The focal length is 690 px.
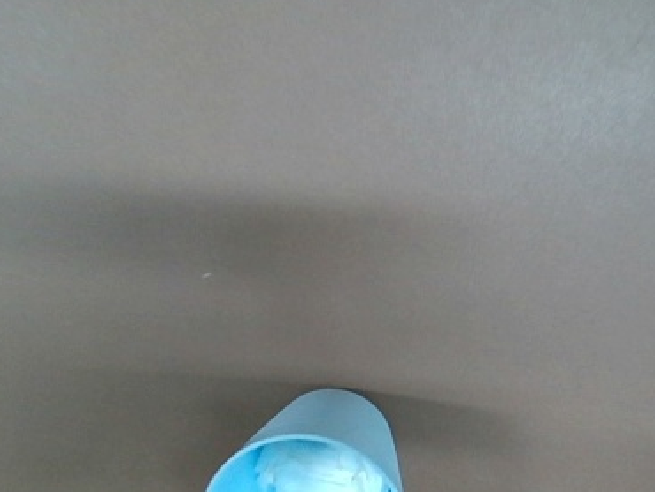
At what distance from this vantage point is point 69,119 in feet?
1.032

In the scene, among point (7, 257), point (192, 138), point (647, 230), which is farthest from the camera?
point (7, 257)

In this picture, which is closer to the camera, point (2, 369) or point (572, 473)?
point (572, 473)

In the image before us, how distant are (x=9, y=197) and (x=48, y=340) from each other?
0.066 m

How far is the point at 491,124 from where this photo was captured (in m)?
0.287

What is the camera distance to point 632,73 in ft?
0.902

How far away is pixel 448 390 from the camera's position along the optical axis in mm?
305

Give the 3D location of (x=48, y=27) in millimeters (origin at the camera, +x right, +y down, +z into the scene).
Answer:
(-114, -90, 311)

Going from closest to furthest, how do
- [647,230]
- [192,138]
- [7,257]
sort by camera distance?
[647,230] < [192,138] < [7,257]

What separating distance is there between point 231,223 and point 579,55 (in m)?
0.163

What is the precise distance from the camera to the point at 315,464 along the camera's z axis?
29.4 cm

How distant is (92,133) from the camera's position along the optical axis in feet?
1.029

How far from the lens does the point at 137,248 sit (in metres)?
0.318

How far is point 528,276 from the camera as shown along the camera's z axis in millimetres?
292

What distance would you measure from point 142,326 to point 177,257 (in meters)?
0.037

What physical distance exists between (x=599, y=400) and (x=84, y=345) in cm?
23.8

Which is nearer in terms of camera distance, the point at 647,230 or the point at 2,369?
the point at 647,230

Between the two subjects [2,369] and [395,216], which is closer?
[395,216]

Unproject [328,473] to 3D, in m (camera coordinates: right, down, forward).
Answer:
(0.000, 0.099, 0.294)

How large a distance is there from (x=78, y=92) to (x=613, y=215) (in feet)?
0.765

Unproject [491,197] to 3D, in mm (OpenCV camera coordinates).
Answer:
(70, -21, 291)

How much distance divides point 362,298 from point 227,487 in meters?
0.098

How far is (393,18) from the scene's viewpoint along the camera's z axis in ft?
0.943
